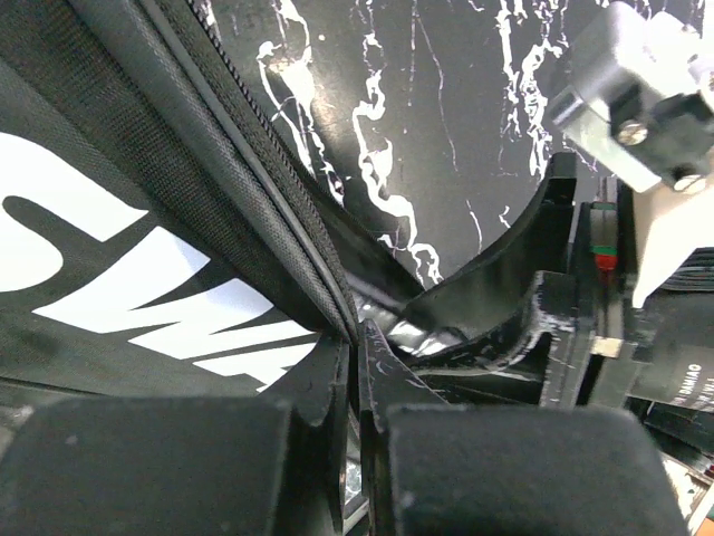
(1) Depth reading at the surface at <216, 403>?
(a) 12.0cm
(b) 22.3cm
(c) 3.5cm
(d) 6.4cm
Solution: (c) 3.5cm
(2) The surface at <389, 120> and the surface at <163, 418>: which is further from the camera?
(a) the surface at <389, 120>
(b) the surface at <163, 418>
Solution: (a) the surface at <389, 120>
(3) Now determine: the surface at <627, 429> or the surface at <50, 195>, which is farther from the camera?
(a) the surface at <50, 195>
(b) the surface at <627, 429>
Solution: (a) the surface at <50, 195>
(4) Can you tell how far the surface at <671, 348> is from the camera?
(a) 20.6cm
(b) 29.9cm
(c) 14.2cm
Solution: (c) 14.2cm
